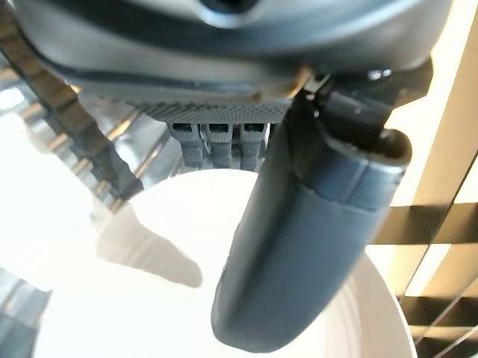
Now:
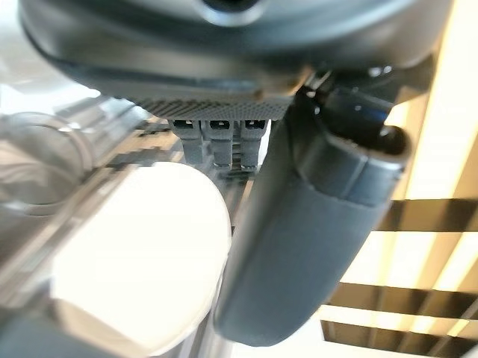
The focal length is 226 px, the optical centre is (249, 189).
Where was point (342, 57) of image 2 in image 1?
on the gripper
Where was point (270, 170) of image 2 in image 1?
on the gripper
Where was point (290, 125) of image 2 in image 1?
on the gripper
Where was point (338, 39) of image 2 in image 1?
on the gripper
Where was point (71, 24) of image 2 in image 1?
on the gripper
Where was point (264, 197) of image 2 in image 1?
on the gripper
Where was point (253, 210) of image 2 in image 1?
on the gripper
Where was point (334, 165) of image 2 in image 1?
on the gripper
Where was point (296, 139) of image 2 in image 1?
on the gripper
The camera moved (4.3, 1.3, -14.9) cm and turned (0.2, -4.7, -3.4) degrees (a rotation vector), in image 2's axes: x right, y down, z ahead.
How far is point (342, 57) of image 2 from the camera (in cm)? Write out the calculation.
Match in image 1: it moves with the camera, so can't triangulate
Estimated depth ~ 4.4 cm
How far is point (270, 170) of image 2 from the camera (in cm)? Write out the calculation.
Match in image 1: it moves with the camera, so can't triangulate
Estimated depth ~ 5.8 cm
